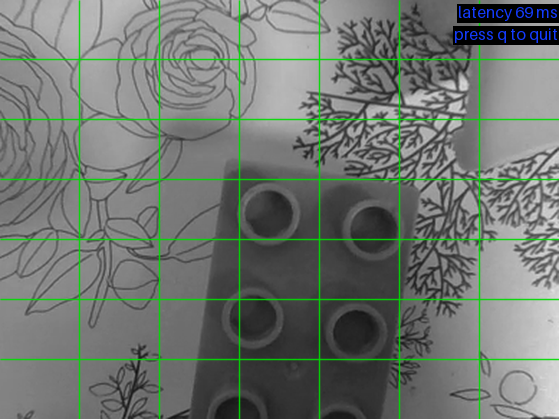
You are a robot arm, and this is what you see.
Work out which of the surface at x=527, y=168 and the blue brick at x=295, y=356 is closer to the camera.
the blue brick at x=295, y=356
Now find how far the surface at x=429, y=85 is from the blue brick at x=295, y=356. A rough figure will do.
approx. 6 centimetres
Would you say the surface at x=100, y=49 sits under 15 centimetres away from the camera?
yes
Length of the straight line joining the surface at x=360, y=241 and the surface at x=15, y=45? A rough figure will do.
approx. 7 centimetres
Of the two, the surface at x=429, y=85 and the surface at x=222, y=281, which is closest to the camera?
the surface at x=222, y=281
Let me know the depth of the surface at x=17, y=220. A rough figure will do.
approx. 11 centimetres
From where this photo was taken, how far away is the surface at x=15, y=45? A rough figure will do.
approx. 11 centimetres
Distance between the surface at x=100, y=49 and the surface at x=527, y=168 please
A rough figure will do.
approx. 9 centimetres
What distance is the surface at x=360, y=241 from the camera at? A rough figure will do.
approx. 9 centimetres
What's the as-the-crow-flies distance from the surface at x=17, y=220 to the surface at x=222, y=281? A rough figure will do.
approx. 5 centimetres
